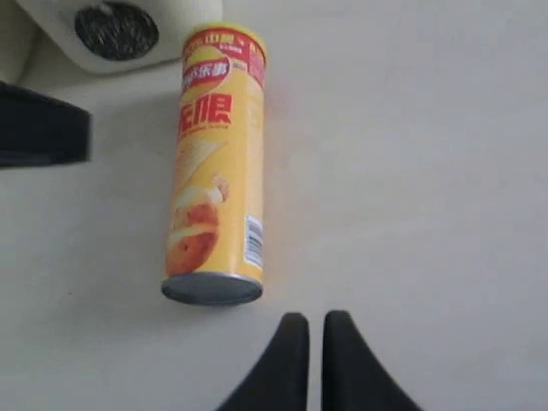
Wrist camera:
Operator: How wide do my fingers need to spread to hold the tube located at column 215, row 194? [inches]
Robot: About 2.4 in.
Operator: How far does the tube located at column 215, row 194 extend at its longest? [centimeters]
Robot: About 21.9 cm.
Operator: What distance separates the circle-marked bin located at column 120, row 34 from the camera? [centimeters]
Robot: About 43.1 cm.
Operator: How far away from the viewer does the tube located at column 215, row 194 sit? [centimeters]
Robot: About 33.1 cm.
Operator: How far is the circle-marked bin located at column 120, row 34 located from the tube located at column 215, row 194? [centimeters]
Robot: About 20.2 cm.
